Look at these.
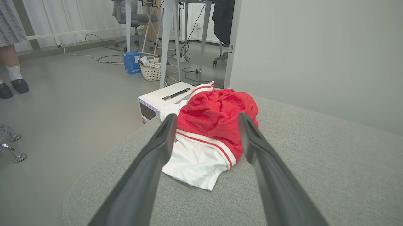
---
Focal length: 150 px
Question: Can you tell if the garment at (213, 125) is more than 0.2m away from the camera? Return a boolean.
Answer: true

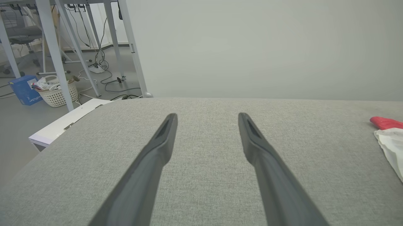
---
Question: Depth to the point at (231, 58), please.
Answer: That's 0.55m.

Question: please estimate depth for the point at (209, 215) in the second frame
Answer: 0.17m from the camera.

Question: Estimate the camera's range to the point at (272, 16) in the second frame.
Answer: The camera is 0.46m from the point at (272, 16) in the second frame.

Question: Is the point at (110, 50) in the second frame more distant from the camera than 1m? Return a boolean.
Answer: true

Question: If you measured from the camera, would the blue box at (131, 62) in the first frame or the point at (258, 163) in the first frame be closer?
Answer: That would be the point at (258, 163) in the first frame.

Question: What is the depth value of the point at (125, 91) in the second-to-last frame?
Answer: About 1.26m.

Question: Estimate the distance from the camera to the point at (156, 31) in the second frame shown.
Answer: 0.54m from the camera.

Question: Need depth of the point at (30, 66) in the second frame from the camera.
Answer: I'd estimate 1.85m.

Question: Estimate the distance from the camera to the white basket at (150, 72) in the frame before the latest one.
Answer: The depth is 1.36m.

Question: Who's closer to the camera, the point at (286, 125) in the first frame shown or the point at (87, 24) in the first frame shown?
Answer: I'd say the point at (286, 125) in the first frame shown.

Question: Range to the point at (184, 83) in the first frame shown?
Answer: Roughly 1.01m.

